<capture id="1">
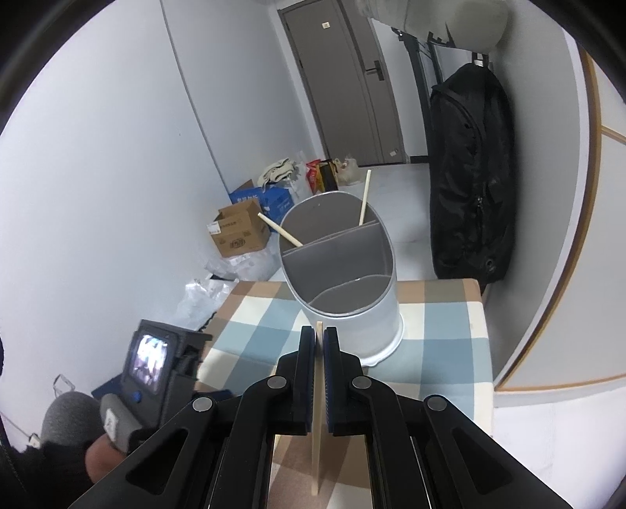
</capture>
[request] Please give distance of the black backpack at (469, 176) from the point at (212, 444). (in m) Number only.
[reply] 0.403
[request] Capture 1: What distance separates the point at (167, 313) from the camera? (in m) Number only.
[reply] 0.995
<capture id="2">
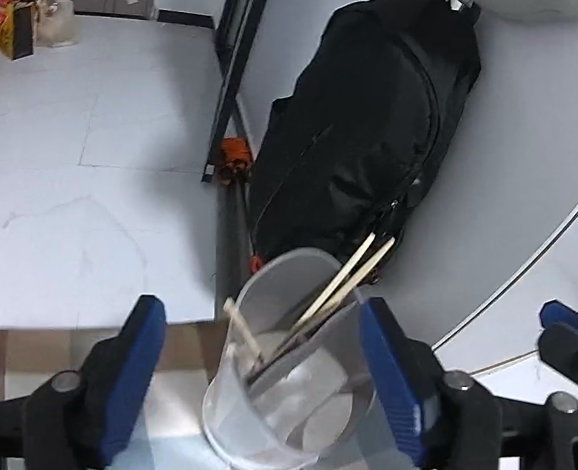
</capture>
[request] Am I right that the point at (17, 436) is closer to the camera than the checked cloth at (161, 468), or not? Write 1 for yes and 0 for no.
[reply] 1
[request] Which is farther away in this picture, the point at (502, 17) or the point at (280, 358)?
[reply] point at (502, 17)
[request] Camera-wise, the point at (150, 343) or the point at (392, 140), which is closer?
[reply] point at (150, 343)
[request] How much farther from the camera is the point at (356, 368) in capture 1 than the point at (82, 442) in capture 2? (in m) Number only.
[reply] 0.022
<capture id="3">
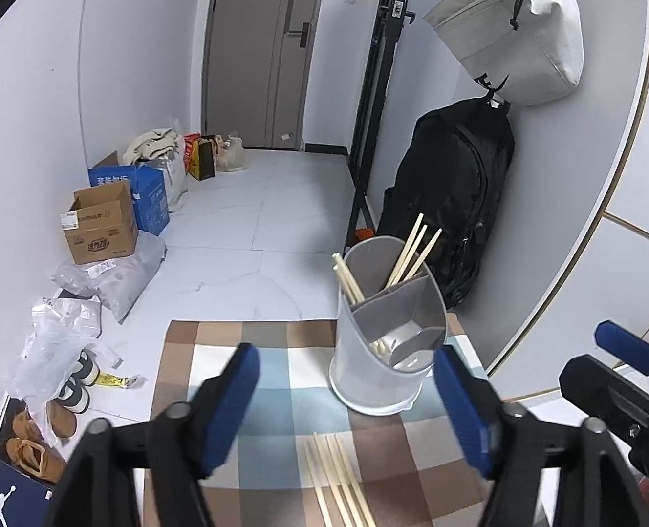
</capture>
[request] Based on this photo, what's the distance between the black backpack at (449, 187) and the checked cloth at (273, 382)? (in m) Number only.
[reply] 0.384
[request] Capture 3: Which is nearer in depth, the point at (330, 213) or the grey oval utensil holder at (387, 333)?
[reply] grey oval utensil holder at (387, 333)
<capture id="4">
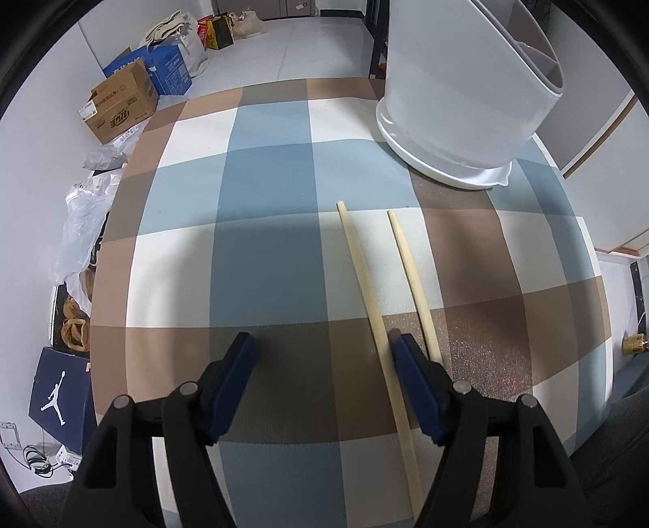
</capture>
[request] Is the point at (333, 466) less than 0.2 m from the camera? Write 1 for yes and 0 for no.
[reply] 1
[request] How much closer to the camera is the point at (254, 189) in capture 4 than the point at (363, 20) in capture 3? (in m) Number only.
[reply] 1.558
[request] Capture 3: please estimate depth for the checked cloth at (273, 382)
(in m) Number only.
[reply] 0.343
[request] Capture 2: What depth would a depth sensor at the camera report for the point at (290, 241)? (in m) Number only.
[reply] 0.548
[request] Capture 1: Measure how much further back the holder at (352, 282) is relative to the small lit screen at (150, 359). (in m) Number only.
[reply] 0.077
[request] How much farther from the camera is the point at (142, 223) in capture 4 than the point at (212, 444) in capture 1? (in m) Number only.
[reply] 0.102
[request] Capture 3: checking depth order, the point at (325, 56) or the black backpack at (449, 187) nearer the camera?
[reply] black backpack at (449, 187)
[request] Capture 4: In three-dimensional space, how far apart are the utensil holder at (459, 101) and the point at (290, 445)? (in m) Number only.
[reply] 0.200
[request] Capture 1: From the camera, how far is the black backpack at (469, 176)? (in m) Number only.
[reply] 0.297
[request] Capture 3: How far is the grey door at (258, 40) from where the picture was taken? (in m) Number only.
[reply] 1.801
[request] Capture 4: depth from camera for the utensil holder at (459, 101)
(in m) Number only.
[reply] 0.092
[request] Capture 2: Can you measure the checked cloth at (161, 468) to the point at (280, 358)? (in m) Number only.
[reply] 0.162
